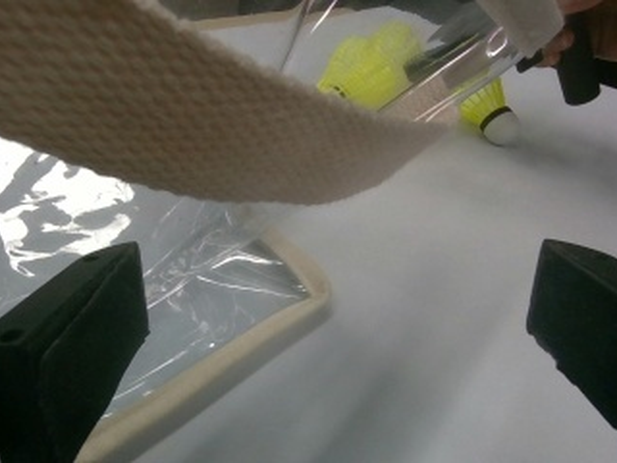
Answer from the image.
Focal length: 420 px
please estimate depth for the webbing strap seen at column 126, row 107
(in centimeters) 5.0 cm
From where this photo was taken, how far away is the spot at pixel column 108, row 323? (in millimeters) 73 mm
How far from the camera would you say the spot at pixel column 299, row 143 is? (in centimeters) 6.3 cm
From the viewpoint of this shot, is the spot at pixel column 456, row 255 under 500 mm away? Yes
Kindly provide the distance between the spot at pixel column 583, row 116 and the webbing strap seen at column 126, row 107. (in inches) 19.2 in
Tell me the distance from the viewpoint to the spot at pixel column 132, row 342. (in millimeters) 83 mm
